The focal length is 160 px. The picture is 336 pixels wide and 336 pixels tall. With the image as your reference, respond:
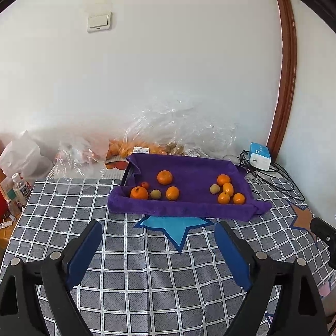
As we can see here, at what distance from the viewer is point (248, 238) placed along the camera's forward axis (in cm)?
30.1

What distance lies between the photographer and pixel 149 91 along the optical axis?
532mm

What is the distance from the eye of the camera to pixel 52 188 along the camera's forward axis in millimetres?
358

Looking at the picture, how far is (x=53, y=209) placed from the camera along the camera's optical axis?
0.31 meters

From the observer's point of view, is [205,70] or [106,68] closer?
[106,68]

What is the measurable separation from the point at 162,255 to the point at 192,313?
12.4 centimetres

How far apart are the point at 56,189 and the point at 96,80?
403 mm

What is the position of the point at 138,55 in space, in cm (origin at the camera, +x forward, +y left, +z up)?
(45.2, 9.4, 40.0)

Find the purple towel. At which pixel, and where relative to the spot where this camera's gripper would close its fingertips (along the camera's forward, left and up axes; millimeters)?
[186,177], offset (335, -64, 14)

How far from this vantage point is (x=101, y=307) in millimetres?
160

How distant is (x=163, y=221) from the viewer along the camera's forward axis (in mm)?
330

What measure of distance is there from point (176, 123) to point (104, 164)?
30.1cm

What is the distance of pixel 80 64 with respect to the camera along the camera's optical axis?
0.43 m

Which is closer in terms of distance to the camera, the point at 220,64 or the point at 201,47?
the point at 201,47

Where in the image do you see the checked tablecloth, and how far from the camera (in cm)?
(135, 271), 22.7 cm

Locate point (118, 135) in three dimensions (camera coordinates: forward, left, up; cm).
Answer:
(57.2, 18.4, 12.6)

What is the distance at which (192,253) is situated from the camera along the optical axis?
0.27 metres

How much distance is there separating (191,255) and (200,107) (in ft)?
1.70

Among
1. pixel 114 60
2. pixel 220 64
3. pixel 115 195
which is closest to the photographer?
pixel 115 195
